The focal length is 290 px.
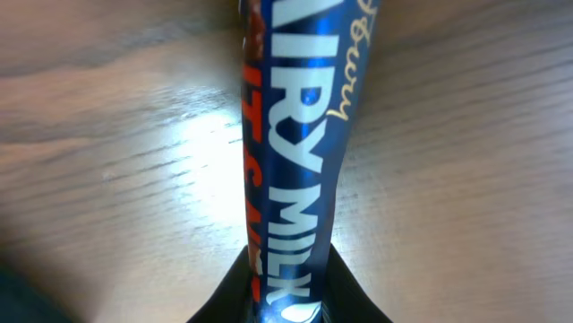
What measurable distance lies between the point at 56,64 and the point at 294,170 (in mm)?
75

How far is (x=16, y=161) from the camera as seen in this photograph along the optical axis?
98 mm

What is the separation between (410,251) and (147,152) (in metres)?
0.108

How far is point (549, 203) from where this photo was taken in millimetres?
103

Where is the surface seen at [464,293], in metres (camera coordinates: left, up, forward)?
(-0.085, -0.063, 0.135)

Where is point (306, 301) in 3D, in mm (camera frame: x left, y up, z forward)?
(-5, -32, 67)

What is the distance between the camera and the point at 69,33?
74 mm

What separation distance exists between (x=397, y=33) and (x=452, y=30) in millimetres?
14

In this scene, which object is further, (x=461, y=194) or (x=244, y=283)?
(x=461, y=194)

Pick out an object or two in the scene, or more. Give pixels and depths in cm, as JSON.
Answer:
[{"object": "blue Dairy Milk chocolate bar", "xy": [304, 135], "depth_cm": 4.9}]

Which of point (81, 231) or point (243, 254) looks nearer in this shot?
point (243, 254)

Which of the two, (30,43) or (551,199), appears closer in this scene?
(30,43)

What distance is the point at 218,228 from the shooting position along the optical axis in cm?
11.4

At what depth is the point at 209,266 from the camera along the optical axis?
0.416 feet

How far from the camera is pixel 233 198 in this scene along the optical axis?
0.344ft

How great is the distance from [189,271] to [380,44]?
118 millimetres

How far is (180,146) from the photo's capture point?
9.3 cm

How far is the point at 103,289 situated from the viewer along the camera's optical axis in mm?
139
